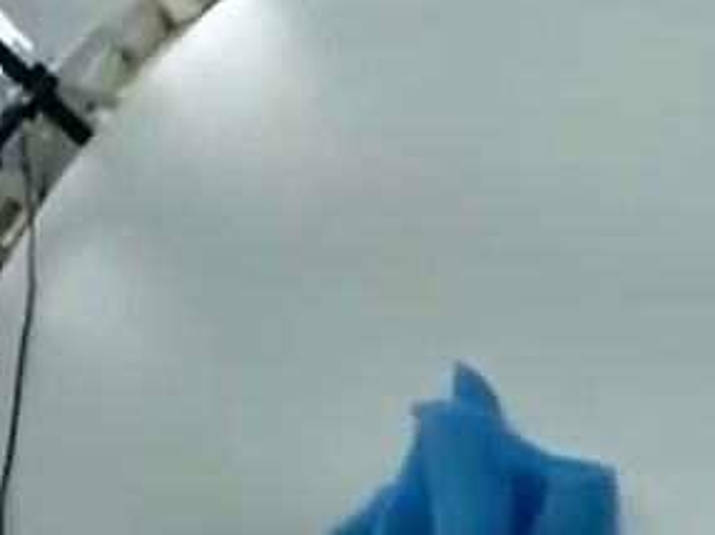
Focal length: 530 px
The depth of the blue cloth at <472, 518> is 0.101 m.
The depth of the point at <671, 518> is 0.104 m.
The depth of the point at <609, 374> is 0.137 m.
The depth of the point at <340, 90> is 0.308 m.
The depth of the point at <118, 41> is 3.242 m.
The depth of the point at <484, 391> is 0.142 m.
